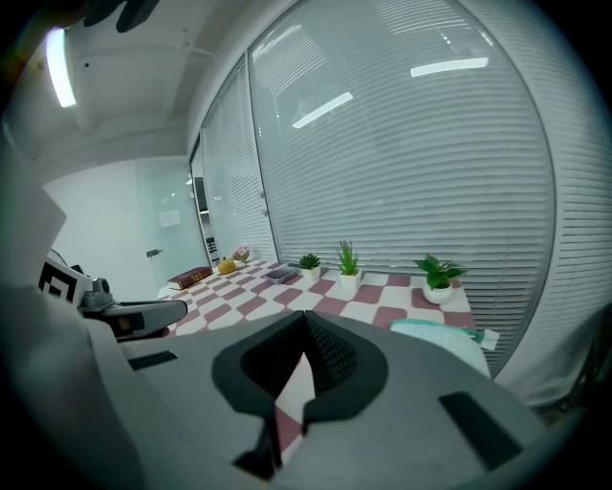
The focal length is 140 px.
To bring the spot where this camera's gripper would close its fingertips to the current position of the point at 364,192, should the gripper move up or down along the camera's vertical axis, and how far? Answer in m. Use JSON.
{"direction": "up", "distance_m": 0.211}

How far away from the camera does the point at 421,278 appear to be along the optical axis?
338 mm

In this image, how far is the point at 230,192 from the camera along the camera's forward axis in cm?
98.0

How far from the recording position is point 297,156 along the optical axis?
545 mm

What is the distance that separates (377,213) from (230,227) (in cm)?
108.6

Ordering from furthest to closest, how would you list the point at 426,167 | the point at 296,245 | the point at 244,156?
the point at 244,156, the point at 296,245, the point at 426,167

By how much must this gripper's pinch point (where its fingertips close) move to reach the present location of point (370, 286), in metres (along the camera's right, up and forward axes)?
(0.186, -0.069, 0.267)

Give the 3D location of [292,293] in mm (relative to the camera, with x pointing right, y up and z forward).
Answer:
(-43, -154, 424)

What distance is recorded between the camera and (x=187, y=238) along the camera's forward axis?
6.077 feet

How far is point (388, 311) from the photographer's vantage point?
0.862ft

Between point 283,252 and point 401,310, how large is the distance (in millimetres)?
600

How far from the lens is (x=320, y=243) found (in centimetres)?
58.9

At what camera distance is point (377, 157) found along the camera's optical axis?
0.369m

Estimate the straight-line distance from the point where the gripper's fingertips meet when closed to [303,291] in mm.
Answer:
333

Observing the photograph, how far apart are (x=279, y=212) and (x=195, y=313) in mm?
545

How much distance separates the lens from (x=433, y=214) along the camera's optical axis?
315 millimetres

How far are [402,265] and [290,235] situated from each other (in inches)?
19.23

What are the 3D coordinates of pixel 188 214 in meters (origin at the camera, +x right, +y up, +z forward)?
(-1.829, 0.435, 1.873)

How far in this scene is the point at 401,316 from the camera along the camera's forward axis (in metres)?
0.238

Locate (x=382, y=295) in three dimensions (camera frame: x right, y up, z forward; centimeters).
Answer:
(18.8, -13.0, 32.3)

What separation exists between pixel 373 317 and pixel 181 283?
0.815 meters

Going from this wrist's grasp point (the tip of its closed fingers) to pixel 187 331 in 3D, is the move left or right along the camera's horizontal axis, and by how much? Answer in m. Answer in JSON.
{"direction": "left", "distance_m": 0.307}

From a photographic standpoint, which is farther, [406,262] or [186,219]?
[186,219]

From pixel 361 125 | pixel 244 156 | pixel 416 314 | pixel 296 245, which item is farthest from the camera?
pixel 244 156

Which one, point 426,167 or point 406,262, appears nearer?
point 426,167

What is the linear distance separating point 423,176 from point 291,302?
498mm

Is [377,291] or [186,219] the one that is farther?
[186,219]
